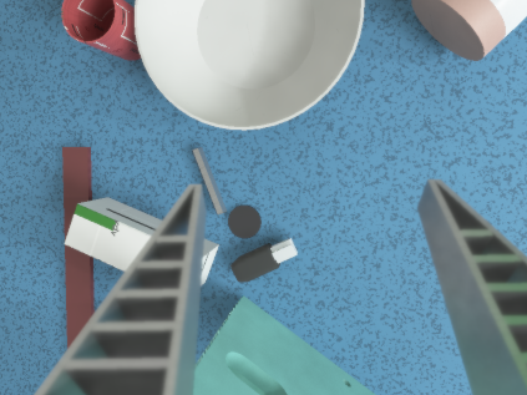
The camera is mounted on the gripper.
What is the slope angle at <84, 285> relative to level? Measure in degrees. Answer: 3
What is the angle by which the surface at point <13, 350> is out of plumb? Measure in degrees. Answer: 90
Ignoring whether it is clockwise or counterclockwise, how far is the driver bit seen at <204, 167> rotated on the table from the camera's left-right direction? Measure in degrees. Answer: 68
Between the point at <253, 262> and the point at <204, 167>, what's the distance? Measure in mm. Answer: 74
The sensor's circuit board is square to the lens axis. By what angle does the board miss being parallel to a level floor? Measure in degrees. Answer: 11
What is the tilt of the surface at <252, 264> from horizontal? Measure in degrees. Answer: 2
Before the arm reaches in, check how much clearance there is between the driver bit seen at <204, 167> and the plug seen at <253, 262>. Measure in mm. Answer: 32
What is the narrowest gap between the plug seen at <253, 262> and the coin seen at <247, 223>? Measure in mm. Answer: 9
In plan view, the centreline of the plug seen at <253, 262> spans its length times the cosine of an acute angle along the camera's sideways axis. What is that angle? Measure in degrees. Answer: 27
